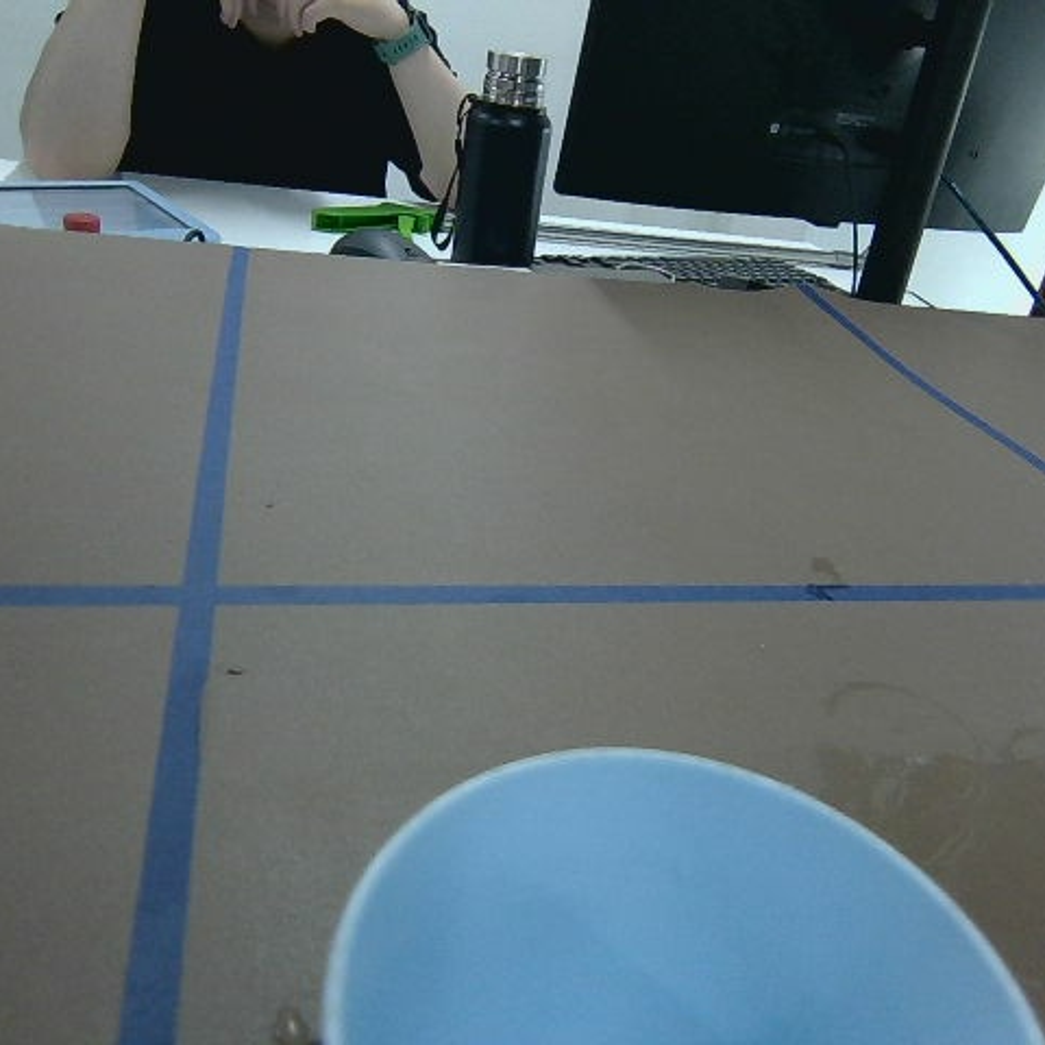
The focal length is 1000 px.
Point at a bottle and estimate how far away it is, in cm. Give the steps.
Location: (506, 125)
Endpoints: (463, 154), (545, 164)
Size in the image = √((545 - 463)² + (164 - 154)²) = 83 px
True size ≈ 6.7 cm
Depth = focal length × true size / size in the image = 1000 × 6.7 / 83 = 80.7 cm
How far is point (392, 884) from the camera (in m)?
0.17
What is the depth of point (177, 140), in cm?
121.2
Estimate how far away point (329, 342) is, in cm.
51.2
